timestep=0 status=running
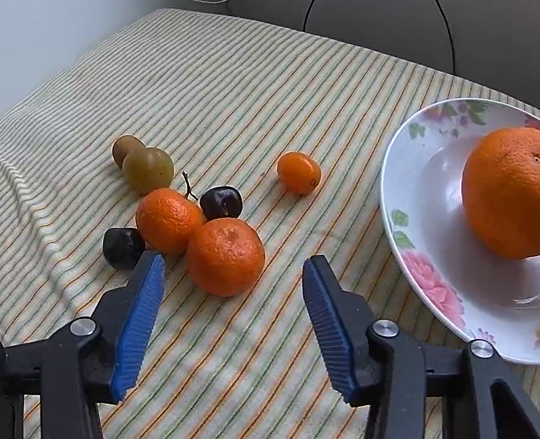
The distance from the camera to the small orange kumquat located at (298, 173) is 201 millimetres.
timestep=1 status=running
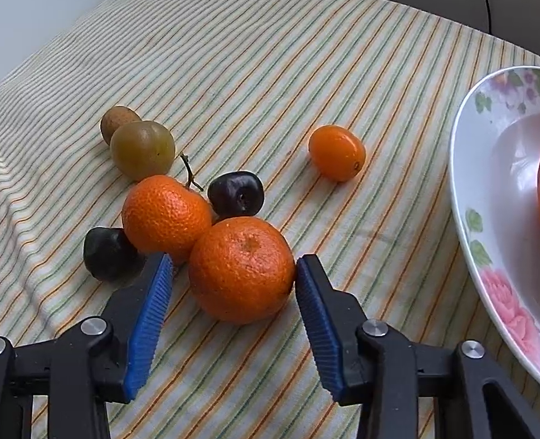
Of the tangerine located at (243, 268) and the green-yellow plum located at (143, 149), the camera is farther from the green-yellow plum.
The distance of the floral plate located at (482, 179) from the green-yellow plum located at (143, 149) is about 159 millimetres.
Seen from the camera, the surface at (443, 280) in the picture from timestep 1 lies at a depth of 132 millimetres.
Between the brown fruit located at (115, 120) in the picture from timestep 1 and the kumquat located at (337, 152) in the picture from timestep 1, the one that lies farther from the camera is the brown fruit.
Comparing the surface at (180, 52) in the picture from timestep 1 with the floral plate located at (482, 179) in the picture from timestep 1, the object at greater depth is the surface at (180, 52) in the picture from timestep 1.
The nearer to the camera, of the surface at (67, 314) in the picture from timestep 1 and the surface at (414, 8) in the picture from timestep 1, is the surface at (67, 314) in the picture from timestep 1.
